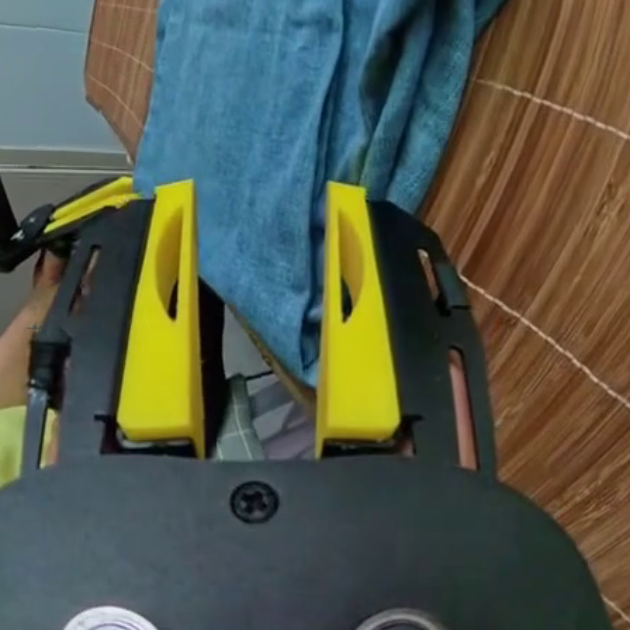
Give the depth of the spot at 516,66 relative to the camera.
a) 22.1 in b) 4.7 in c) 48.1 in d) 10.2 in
b) 4.7 in
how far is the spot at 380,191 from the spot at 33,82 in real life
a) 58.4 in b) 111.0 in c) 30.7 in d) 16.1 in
a) 58.4 in
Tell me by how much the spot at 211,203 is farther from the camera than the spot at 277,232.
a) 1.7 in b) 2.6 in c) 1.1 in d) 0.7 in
b) 2.6 in
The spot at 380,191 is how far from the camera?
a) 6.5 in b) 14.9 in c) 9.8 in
a) 6.5 in
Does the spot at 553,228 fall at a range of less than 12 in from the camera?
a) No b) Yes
b) Yes
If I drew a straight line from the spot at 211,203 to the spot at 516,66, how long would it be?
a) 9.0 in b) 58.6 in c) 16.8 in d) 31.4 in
a) 9.0 in
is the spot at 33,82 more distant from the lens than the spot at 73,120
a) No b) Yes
a) No
